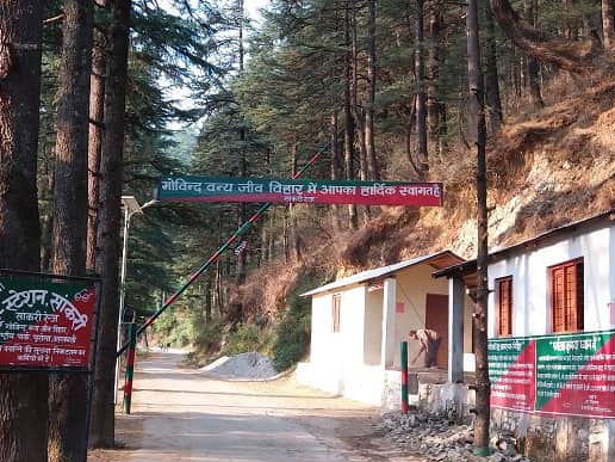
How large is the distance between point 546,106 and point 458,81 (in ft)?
24.8

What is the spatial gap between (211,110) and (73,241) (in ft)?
71.7

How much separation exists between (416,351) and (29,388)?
18.7 metres

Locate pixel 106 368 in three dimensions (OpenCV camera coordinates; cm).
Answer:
(-331, 225, 1392)

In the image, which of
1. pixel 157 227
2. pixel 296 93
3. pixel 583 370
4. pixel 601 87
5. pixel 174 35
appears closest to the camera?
pixel 583 370

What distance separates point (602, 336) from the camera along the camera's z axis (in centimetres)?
1191

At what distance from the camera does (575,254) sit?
541 inches

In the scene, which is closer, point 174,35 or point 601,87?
point 174,35

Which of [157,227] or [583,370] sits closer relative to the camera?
[583,370]

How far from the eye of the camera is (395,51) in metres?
35.6

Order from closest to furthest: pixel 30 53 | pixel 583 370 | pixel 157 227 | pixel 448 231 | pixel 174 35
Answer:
pixel 30 53
pixel 583 370
pixel 174 35
pixel 448 231
pixel 157 227

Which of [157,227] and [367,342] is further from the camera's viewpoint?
[157,227]

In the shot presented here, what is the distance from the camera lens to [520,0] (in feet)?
96.4

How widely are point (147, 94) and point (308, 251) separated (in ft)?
97.2

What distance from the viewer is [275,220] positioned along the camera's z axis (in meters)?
61.5

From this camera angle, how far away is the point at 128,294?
40177 mm

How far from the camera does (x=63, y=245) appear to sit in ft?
38.4

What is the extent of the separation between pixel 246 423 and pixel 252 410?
3684 mm

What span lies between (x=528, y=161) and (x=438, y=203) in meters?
2.97

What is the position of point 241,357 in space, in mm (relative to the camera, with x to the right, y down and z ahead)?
(-3344, 6372, 42788)

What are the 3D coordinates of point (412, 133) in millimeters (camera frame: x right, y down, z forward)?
(5259, -4882, 42082)

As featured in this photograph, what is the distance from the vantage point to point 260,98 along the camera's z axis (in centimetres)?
4637

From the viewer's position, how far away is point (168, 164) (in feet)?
109
